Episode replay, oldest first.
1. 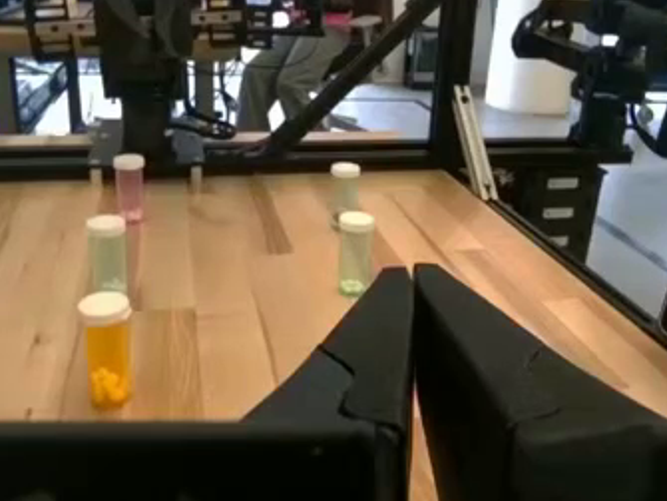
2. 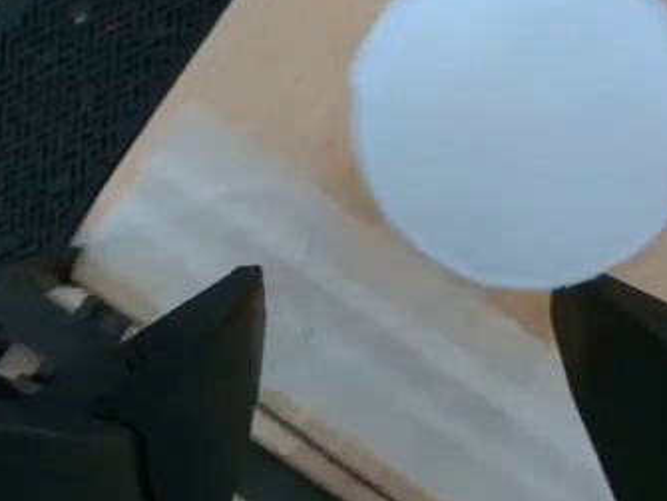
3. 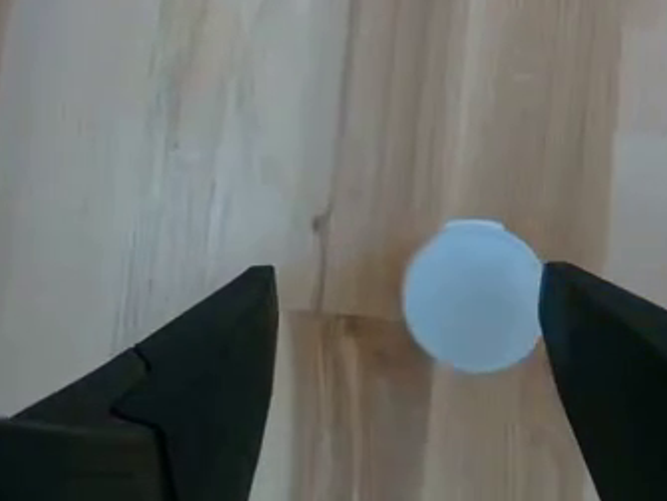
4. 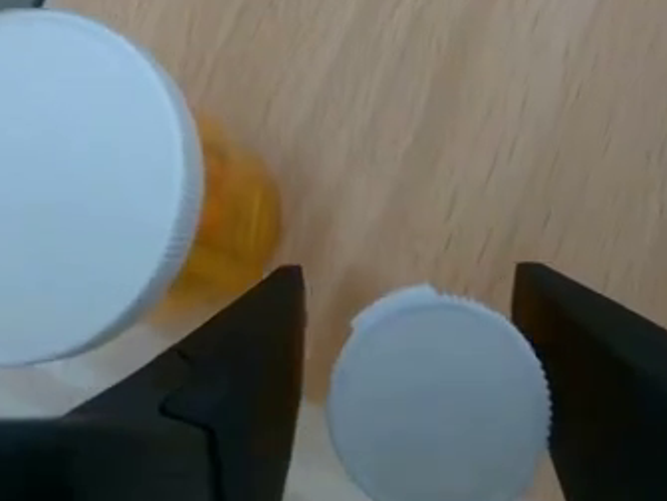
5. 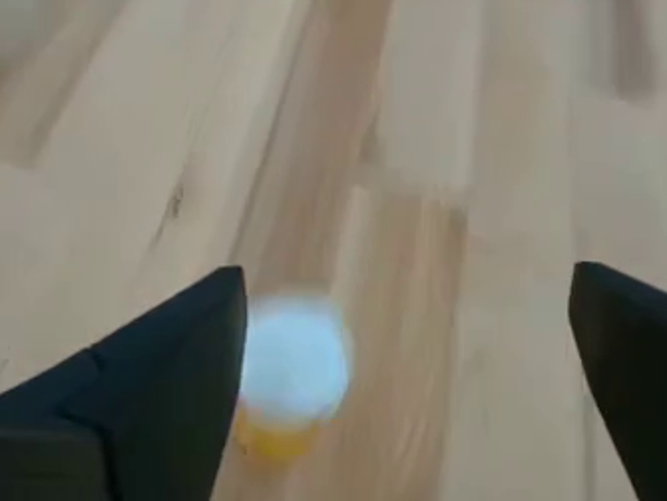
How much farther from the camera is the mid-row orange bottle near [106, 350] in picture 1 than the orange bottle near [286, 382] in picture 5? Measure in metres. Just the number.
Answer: 0.218
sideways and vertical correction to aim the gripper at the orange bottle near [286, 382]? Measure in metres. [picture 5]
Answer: 0.023 left / 0.030 down
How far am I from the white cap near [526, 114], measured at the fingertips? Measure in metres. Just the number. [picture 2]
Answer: 0.042
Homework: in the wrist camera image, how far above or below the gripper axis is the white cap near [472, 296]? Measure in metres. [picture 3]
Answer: 0.003 down
